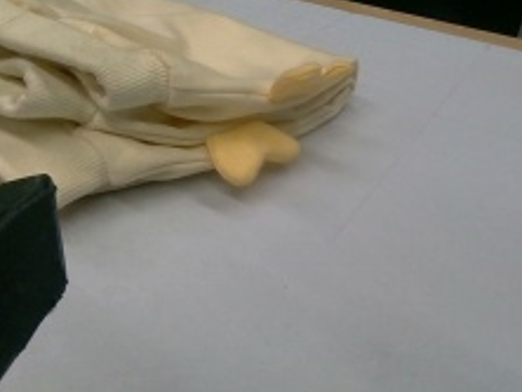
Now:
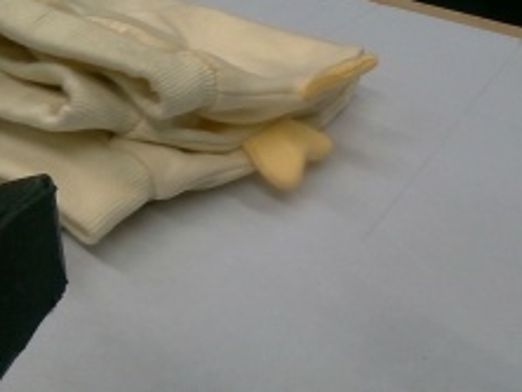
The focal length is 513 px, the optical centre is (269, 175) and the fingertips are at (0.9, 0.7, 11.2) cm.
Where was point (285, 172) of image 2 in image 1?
[238, 169]
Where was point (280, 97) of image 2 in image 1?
[241, 97]
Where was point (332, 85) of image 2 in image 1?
[297, 91]
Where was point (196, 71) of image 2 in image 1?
[148, 68]
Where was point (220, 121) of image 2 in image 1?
[181, 117]
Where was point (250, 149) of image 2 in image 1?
[210, 145]
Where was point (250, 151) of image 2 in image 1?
[210, 147]
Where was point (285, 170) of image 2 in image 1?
[239, 166]
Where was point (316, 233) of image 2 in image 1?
[280, 233]
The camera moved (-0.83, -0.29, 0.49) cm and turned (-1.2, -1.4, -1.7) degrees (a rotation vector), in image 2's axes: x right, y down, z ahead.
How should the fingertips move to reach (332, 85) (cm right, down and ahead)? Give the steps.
In image 1: (297, 91)
Lens distortion: small
With the camera's turn undone = (297, 91) rotated by (1.2, 1.4, 1.7) degrees = (312, 81)
Parallax in x = 312 - 332 = -20 px
Pixels from centre = 312 - 269 = 43 px
Depth = (focal length * move right - pixels from centre * move ahead) / parallax = (513 * (-0.83) - 43 * 0.49) / (-20) = (-425.79 - 21.07) / (-20) = -446.86 / (-20) = 22.3 cm
Right of the camera = (x - centre x) * depth / focal length = (332 - 269) * 22.3 / 513 = 2.7 cm
Down from the camera = (y - centre y) * depth / focal length = (85 - 175) * 22.3 / 513 = -3.9 cm
From the fingertips = (right, down, depth) - fingertips = (2.7, -3.9, 22.3) - (0.9, 0.7, 11.2) = (1.8, -4.6, 11.1) cm
Is that point where the fingertips would close? no
